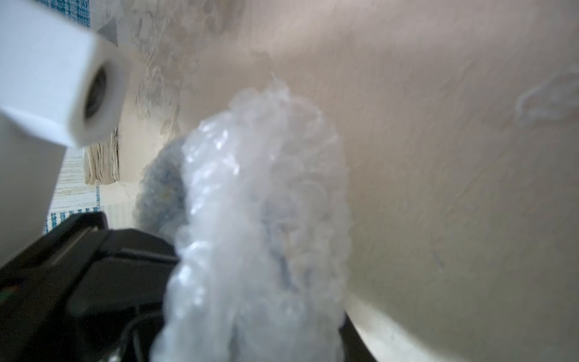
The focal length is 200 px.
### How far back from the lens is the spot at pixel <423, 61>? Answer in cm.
8.1

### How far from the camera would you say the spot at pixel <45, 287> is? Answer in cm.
6.1

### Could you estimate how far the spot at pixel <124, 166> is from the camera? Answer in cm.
31.4

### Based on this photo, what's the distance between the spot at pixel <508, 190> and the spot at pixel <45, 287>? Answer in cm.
15.1

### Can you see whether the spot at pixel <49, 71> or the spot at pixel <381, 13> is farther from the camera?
spot at pixel <381, 13>

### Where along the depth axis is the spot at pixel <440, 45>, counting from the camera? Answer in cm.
7.7

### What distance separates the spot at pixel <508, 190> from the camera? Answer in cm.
6.9

